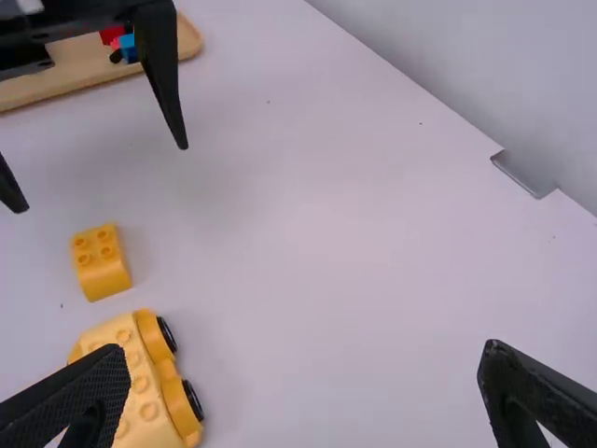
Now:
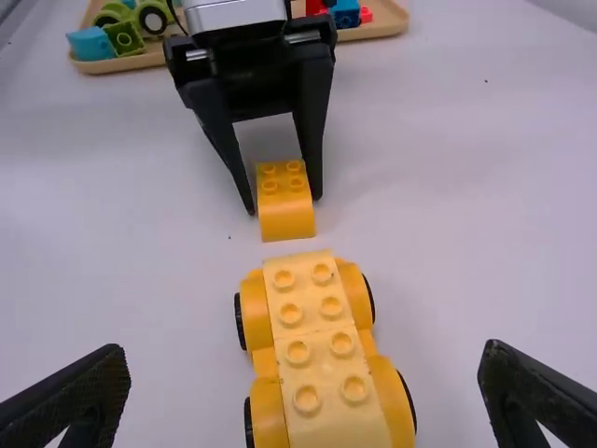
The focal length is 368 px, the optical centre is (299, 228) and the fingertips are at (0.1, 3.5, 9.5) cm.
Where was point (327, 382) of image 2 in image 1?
[131, 412]
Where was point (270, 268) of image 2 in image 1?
[85, 341]
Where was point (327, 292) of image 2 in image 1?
[127, 349]
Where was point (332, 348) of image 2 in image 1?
[135, 389]
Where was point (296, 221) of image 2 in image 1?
[112, 281]
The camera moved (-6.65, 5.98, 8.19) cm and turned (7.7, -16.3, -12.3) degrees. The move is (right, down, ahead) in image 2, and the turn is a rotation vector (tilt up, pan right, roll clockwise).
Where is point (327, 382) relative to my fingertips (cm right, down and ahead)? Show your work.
Same point in image 1: (131, 412)
Lens distortion: small
With the camera's turn undone = (131, 412) rotated by (-7.7, 16.3, 12.3) degrees = (200, 427)
Shift in x = 200 - 327 = -127 px
Pixels from centre = 200 - 299 = -99 px
Depth = (focal length * move right - pixels from centre * move ahead) / shift = (368 * (-6.65) - (-99) * 8.19) / (-127) = (-2447.2 - (-810.81)) / (-127) = -1636.39 / (-127) = 12.9 cm
Right of the camera = (x - centre x) * depth / focal length = (327 - 299) * 12.9 / 368 = 1.0 cm
Down from the camera = (y - centre y) * depth / focal length = (382 - 228) * 12.9 / 368 = 5.4 cm
From the fingertips = (right, down, depth) - fingertips = (1.0, 5.4, 12.9) - (0.1, 3.5, 9.5) = (0.9, 1.9, 3.4) cm
Would the fingertips close on that exact spot? no
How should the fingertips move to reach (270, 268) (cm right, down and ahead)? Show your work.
Same point in image 1: (85, 341)
Lens distortion: small
With the camera's turn undone = (85, 341) rotated by (-7.7, 16.3, 12.3) degrees = (180, 345)
Shift in x = 180 - 270 = -90 px
Pixels from centre = 180 - 299 = -119 px
Depth = (focal length * move right - pixels from centre * move ahead) / shift = (368 * (-6.65) - (-119) * 8.19) / (-90) = (-2447.2 - (-974.61)) / (-90) = -1472.59 / (-90) = 16.4 cm
Right of the camera = (x - centre x) * depth / focal length = (270 - 299) * 16.4 / 368 = -1.3 cm
Down from the camera = (y - centre y) * depth / focal length = (268 - 228) * 16.4 / 368 = 1.8 cm
From the fingertips = (right, down, depth) - fingertips = (-1.3, 1.8, 16.4) - (0.1, 3.5, 9.5) = (-1.4, -1.7, 6.9) cm
Would the fingertips close on that exact spot? no
